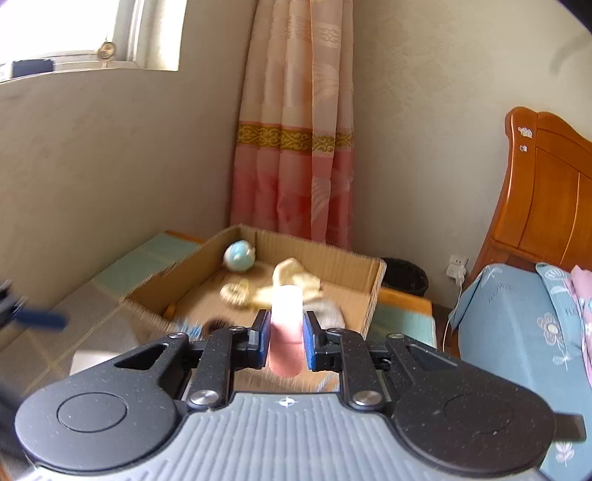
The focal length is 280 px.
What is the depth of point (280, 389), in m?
0.210
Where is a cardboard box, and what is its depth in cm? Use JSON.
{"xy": [350, 278], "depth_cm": 42.3}
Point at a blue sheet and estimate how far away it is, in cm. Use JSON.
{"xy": [502, 314], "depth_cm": 61.2}
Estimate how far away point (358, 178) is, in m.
1.081
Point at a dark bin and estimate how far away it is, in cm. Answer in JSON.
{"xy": [403, 276], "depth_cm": 113.2}
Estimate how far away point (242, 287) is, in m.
0.374
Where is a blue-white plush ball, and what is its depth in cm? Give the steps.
Location: (239, 256)
Opposite edges: (228, 268), (251, 245)
Apparent size = √((251 - 228)² + (268 - 245)²) = 33 px
Physical size ≈ 5.2 cm
Depth = focal length · physical size / apparent size = 280 · 5.2 / 33 = 44.1 cm
